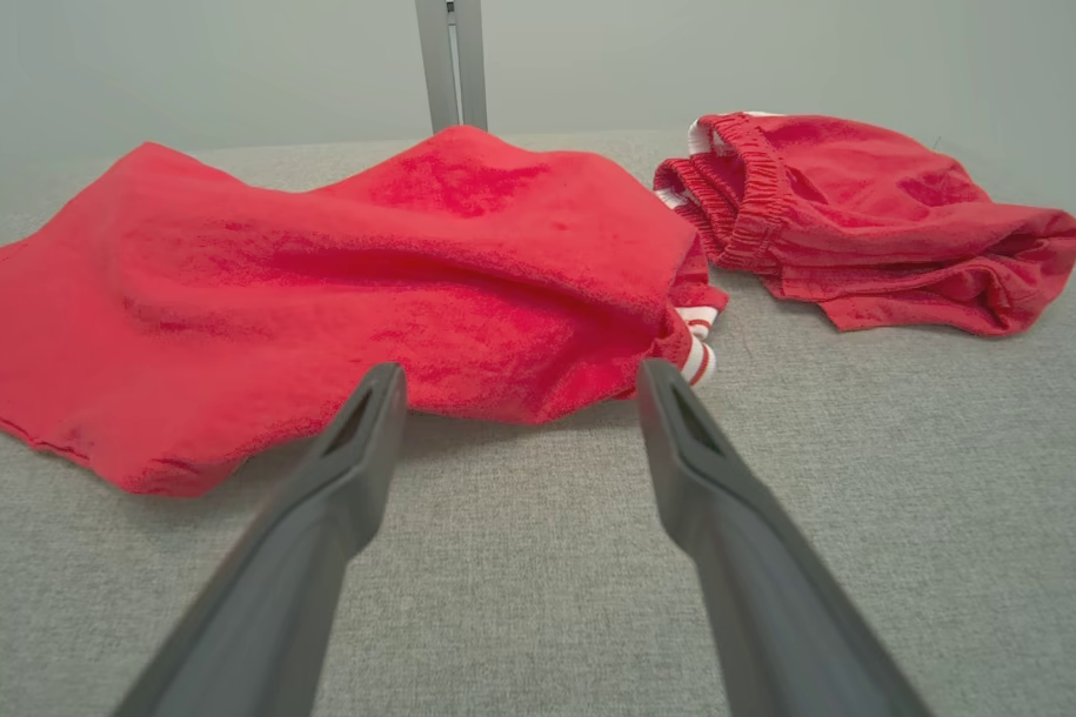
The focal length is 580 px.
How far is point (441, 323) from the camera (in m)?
0.217
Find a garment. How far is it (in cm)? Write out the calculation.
Position in the image: (824, 206)
Edges: (689, 145), (1041, 313)
Apparent span = sqrt((1041 - 689)**2 + (313 - 145)**2) = 390 px
True span ~ 18.3 cm
Depth = focal length * true span / apparent span = 580 * 18.3 / 390 = 27.2 cm
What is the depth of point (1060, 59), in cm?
67.7
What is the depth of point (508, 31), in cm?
70.5
